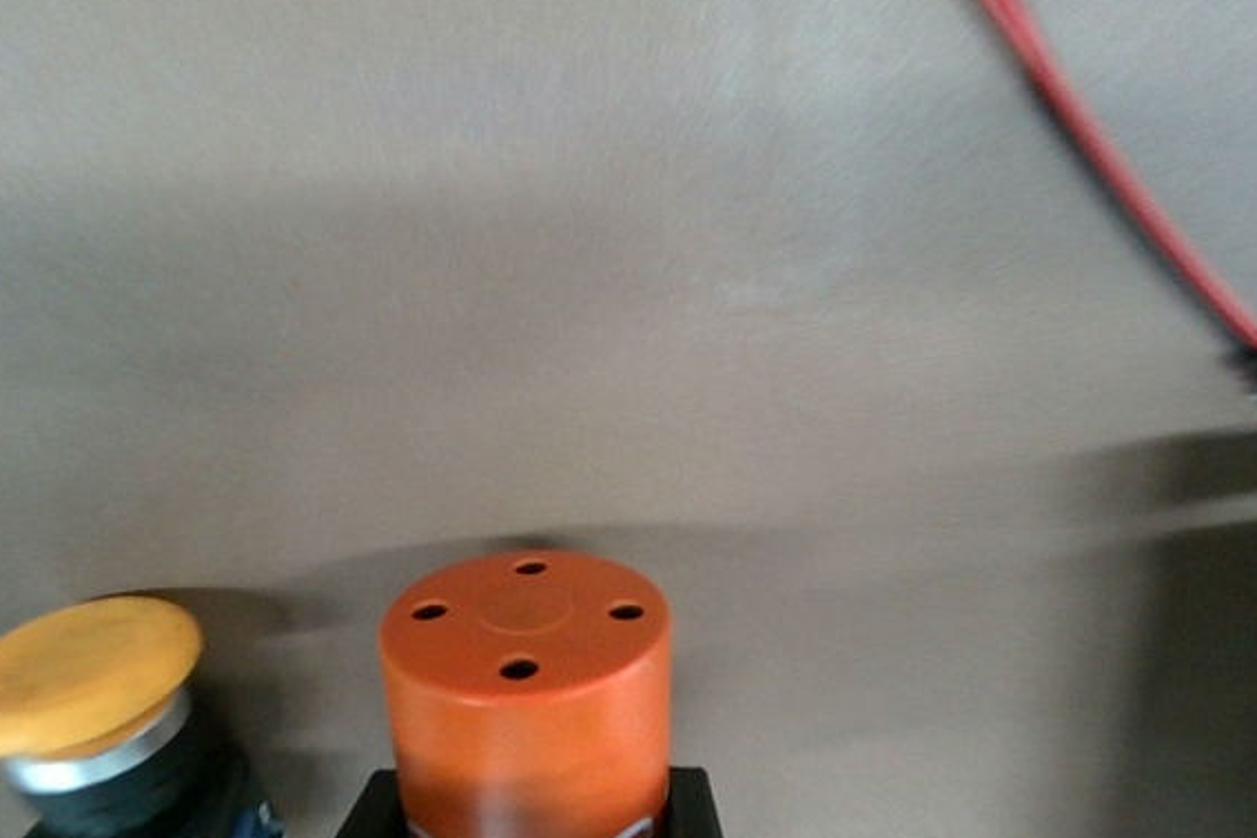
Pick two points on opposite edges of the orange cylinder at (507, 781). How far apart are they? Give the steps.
Physical span ≈ 4.2 cm
Endpoints: (400, 781), (666, 781)
Apparent span = 666 - 400 = 266 px
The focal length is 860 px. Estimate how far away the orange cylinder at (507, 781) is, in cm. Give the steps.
Depth = focal length * physical span / apparent span = 860 * 4.2 / 266 = 13.6 cm
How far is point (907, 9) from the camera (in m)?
0.136
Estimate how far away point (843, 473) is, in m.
0.167
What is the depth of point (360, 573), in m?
0.164
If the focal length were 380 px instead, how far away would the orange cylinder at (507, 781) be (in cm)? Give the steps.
Depth = focal length * physical span / apparent span = 380 * 4.2 / 266 = 6.0 cm
